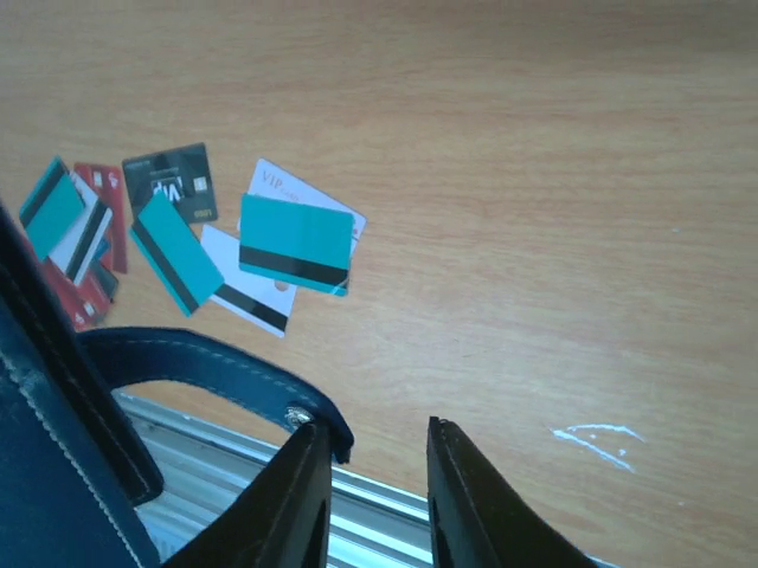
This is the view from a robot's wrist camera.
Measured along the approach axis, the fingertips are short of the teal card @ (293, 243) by 21.3 cm.
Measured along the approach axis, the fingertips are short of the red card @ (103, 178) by 29.0 cm.
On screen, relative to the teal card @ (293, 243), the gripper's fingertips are lower.
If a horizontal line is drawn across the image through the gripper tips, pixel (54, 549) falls below it.
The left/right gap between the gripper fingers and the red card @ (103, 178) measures 21.8 cm left.
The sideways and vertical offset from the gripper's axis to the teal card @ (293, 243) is 5.6 cm left and 3.9 cm down.
